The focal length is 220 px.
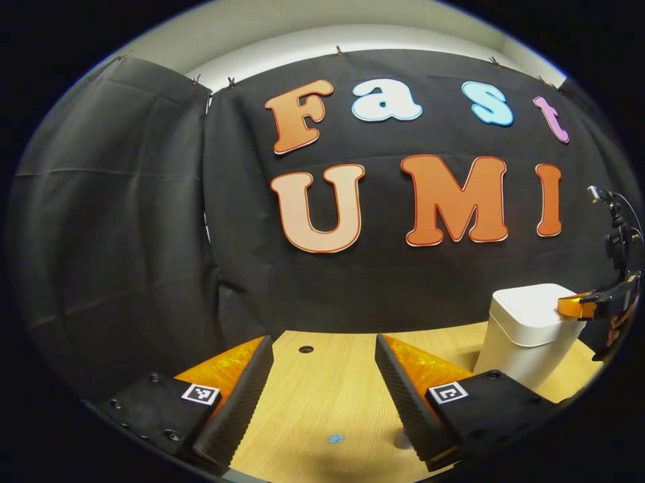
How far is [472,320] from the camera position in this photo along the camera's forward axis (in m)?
0.61

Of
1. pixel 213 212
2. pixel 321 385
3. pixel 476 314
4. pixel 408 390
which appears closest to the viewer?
pixel 408 390

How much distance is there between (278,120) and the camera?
69.6 cm

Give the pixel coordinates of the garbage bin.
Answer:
[524, 335]

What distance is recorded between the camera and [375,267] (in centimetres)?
67.5

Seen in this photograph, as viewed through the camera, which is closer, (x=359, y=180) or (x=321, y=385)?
(x=321, y=385)

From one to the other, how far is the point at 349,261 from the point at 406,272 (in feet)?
0.63

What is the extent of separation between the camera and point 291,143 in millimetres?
696

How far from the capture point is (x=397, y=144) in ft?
2.02

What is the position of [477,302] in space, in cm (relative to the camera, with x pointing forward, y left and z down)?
(59.7, -55.7, 24.3)

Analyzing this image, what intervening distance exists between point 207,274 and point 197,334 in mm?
273

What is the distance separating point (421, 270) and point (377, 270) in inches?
5.76

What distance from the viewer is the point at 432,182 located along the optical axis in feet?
1.91

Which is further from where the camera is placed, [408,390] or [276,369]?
[276,369]

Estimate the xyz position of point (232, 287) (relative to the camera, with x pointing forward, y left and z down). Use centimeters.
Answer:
(77.8, 35.6, 20.5)

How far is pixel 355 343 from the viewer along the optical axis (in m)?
0.67

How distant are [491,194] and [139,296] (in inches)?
47.22

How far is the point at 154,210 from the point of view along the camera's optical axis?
0.58m
